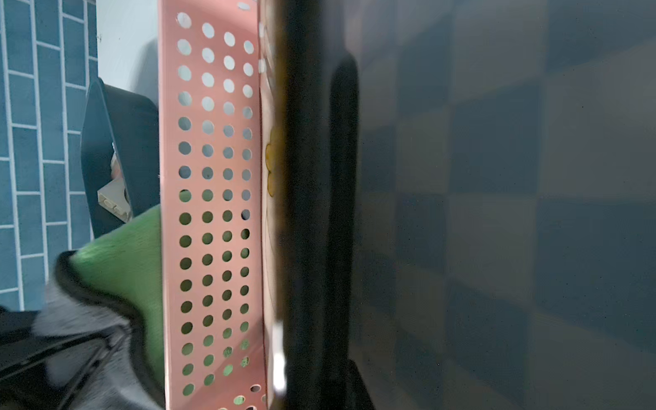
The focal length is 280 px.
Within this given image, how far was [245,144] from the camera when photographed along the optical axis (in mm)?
218

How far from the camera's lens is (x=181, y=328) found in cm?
19.5

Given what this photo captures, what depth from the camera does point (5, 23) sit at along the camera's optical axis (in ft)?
1.620

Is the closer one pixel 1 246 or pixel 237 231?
pixel 237 231

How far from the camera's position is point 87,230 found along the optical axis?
62.3 cm

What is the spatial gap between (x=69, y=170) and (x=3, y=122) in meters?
0.121

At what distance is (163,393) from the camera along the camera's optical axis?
0.686 feet

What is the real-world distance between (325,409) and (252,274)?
0.602ft

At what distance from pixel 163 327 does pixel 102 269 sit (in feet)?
0.192

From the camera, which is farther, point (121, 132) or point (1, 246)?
point (1, 246)

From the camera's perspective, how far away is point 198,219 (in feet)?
0.646

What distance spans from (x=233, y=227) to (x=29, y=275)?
0.664 meters

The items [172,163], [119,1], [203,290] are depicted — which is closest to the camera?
[172,163]

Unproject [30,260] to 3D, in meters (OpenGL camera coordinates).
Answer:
(-0.627, -0.110, -0.554)

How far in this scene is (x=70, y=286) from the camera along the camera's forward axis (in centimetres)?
16.7

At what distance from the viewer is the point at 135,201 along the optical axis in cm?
27.8

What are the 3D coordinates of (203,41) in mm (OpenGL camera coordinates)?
(-83, 102, -186)

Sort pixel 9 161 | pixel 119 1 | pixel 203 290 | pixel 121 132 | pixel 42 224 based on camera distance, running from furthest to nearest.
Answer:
pixel 42 224 → pixel 9 161 → pixel 119 1 → pixel 121 132 → pixel 203 290

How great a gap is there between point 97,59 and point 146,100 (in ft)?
1.277

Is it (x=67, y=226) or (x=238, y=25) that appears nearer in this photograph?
(x=238, y=25)

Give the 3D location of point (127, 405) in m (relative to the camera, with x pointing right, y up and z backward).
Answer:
(-0.148, -0.138, -0.196)

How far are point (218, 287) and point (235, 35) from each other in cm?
17.5

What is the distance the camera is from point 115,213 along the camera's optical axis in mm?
397
